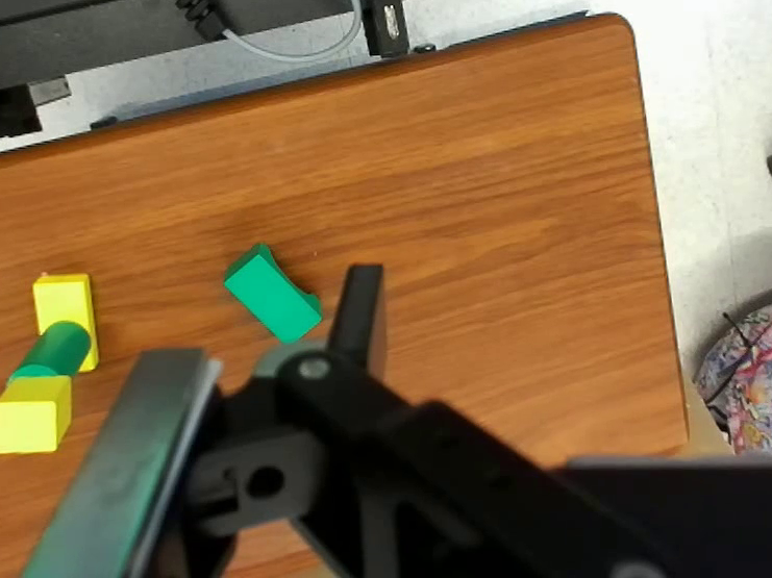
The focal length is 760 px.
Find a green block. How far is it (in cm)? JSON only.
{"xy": [288, 310], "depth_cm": 47.7}
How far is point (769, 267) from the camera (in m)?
1.410
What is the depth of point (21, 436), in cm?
39.5
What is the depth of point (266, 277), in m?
0.471
